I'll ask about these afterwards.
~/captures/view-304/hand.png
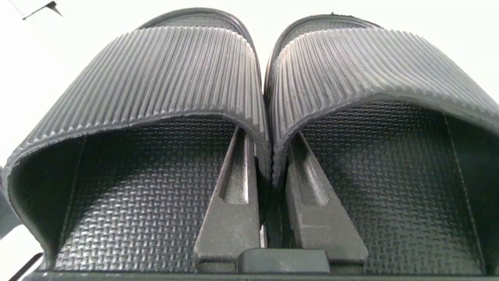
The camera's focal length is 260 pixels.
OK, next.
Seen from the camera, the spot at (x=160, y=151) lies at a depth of 119 mm.
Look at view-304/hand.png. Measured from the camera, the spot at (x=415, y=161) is 115 mm away.
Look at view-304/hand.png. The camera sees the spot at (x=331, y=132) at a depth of 118 mm.
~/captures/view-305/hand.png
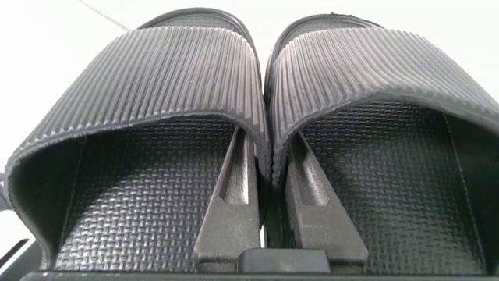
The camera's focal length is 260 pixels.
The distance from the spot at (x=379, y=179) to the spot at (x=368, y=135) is 21 mm.
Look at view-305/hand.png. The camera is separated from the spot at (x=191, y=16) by 153 mm.
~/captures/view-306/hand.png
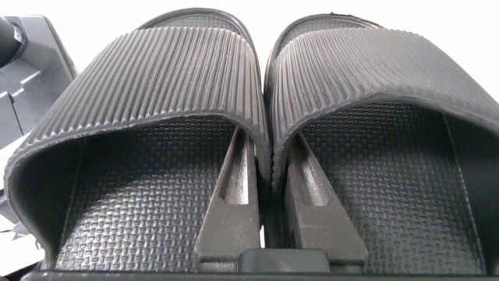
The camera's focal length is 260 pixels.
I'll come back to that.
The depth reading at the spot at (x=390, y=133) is 113 mm.
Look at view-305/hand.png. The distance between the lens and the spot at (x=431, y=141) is 118 mm.
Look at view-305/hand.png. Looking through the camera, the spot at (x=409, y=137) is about 119 mm away.
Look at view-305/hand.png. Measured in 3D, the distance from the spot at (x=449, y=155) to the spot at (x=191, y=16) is 155 mm.
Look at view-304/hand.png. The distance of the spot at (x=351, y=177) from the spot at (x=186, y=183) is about 72 mm.
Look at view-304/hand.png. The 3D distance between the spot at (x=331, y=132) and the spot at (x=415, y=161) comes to 40 mm.
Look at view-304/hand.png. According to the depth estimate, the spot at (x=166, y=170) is 113 mm from the camera.
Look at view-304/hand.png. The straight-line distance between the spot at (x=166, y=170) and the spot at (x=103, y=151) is 30 mm.
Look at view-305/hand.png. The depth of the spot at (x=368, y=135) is 120 mm.
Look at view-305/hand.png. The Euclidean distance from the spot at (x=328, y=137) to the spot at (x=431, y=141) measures 48 mm.
